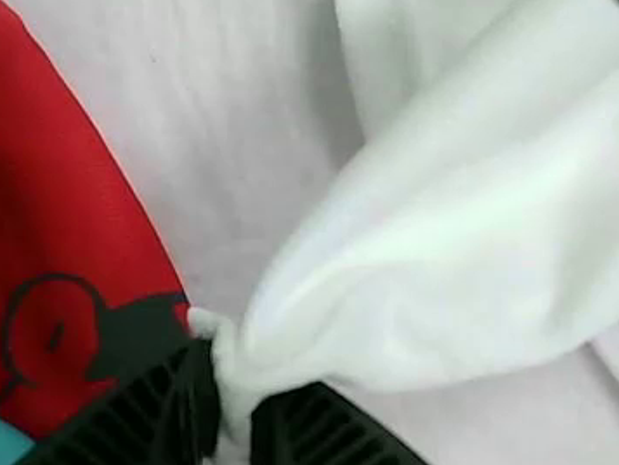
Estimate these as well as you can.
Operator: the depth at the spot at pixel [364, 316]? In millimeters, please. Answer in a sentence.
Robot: It's 139 mm away.
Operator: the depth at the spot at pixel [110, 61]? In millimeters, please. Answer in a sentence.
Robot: It's 178 mm away.
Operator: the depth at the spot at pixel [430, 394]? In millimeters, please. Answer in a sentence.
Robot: It's 169 mm away.
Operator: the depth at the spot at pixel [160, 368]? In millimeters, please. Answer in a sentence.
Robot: It's 122 mm away.
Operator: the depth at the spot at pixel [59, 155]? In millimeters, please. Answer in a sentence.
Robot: It's 167 mm away.
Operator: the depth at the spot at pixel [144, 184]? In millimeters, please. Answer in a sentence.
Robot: It's 179 mm away.
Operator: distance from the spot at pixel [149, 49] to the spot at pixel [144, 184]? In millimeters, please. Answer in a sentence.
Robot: It's about 30 mm.
